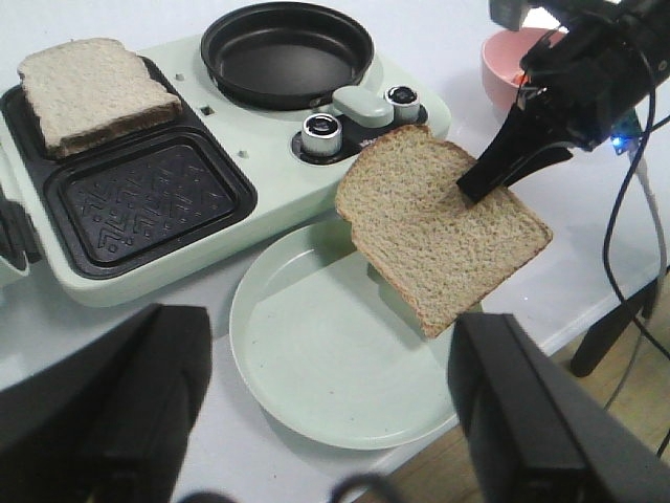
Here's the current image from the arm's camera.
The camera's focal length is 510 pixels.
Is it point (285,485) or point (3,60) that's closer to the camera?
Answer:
point (285,485)
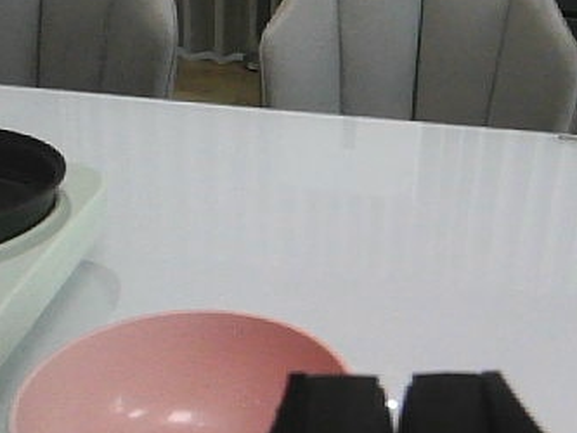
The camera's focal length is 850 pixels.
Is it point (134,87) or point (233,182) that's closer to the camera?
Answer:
point (233,182)
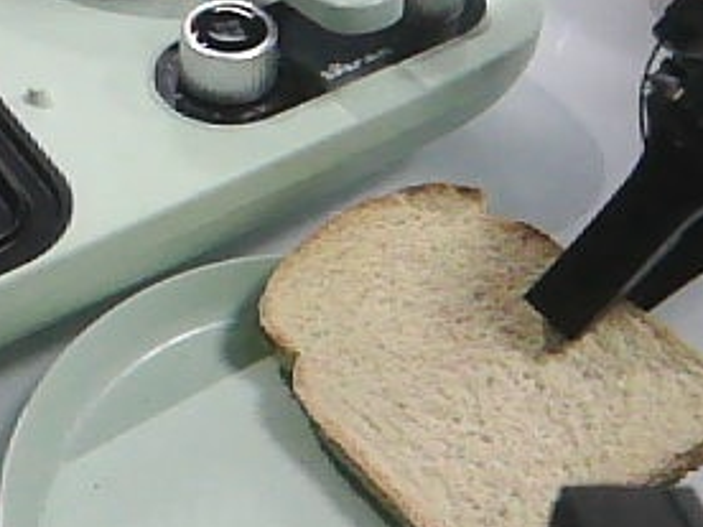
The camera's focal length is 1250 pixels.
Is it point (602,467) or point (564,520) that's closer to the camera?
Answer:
point (564,520)
